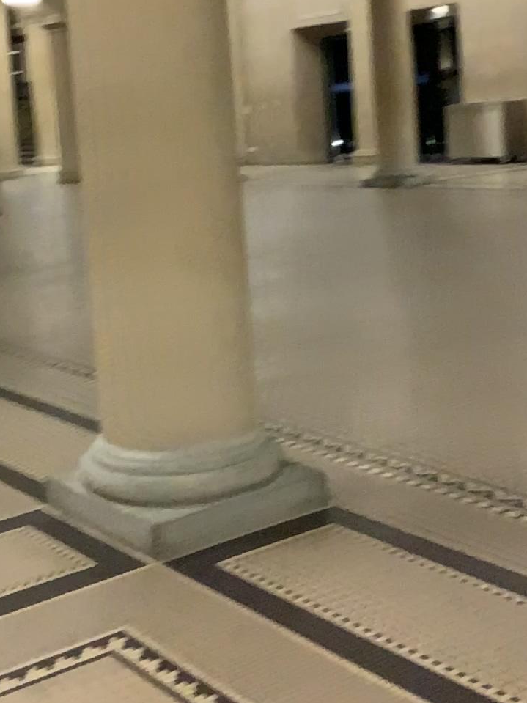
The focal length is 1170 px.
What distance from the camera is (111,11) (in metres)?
3.61

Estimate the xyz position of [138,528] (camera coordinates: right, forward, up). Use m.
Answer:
(-0.40, 3.84, -0.56)

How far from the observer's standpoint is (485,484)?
14.0 feet

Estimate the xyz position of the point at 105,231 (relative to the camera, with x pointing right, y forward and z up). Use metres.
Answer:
(-0.51, 3.79, 0.39)

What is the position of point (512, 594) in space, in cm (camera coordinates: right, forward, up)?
(68, 340, -66)

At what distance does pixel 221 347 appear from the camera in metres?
3.95

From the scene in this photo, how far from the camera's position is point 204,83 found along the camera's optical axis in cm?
372

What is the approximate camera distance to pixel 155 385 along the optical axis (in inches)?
153

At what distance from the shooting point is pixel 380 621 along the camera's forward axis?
3266 mm

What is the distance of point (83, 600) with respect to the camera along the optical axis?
3493 mm

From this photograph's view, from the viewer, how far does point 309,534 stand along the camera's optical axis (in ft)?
12.9

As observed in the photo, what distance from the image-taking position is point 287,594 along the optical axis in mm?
3471
